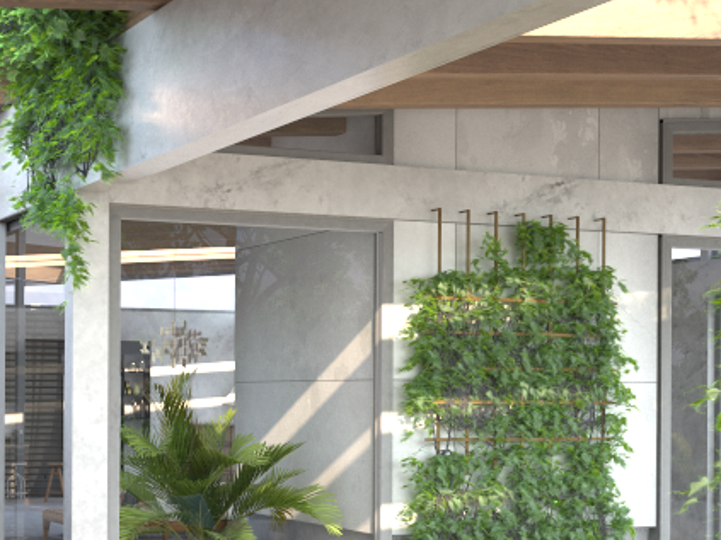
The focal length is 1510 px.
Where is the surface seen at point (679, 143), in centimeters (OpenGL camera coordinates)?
(207, 81, -1039)

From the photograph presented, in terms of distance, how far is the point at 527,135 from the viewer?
32.1ft

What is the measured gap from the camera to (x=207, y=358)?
865cm

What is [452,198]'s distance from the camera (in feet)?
31.0

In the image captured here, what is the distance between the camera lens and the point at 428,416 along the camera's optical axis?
30.5ft

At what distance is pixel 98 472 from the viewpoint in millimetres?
8221

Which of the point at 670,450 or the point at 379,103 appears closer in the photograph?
the point at 379,103

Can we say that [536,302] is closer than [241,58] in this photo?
No

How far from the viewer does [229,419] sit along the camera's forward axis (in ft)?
28.5

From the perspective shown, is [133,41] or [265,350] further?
[265,350]

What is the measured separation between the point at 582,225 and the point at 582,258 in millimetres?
247

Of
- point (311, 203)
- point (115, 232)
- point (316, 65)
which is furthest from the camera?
point (311, 203)

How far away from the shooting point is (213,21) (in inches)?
260

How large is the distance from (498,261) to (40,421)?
9.67 ft

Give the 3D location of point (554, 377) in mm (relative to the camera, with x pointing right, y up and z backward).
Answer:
(1190, -669, -9528)

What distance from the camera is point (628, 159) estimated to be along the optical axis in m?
10.1

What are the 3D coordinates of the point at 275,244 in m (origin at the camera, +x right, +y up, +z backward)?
(-0.50, 0.15, -8.91)

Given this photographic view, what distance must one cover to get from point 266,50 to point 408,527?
3.88 metres

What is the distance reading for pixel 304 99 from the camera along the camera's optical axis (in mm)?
5858

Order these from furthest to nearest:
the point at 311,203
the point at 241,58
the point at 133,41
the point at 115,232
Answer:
the point at 311,203 → the point at 115,232 → the point at 133,41 → the point at 241,58

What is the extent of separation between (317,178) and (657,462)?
3.03m

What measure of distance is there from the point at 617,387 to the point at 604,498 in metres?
0.71

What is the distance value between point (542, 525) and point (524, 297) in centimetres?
141
